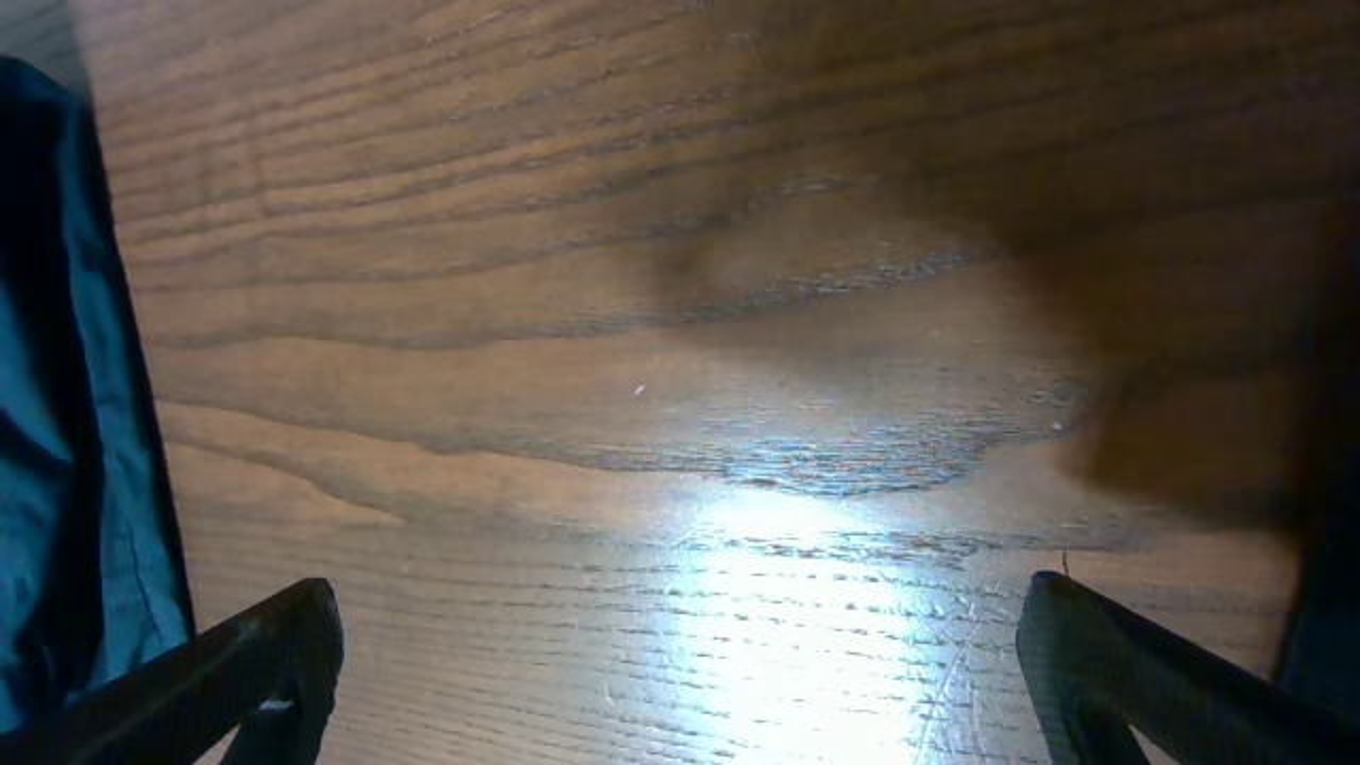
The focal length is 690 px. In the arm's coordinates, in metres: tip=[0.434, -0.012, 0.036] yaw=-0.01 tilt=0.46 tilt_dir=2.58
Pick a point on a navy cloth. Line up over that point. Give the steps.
Navy cloth: at (96, 615)
Spot straight below the gripper: (766, 515)
Offset right in the image ≈ -0.255 m
Offset up in the image ≈ -0.084 m
Image right, in the arm's axes = (cos(yaw), sin(yaw)) = (cos(-0.01), sin(-0.01)) = (1.000, -0.010)
Image up, in the arm's axes = (-sin(yaw), cos(yaw)) = (0.010, 1.000)
Move = offset right × image right + offset up × image up = -0.255 × (1.000, -0.010) + (-0.084) × (0.010, 1.000) = (-0.256, -0.081) m
New position = tip + move = (0.434, -0.012) + (-0.256, -0.081) = (0.178, -0.093) m
Length of the move = √((-0.256)² + (-0.081)²) = 0.269 m
Lined up already (within 0.02 m)? 0.269 ≥ 0.02, so no
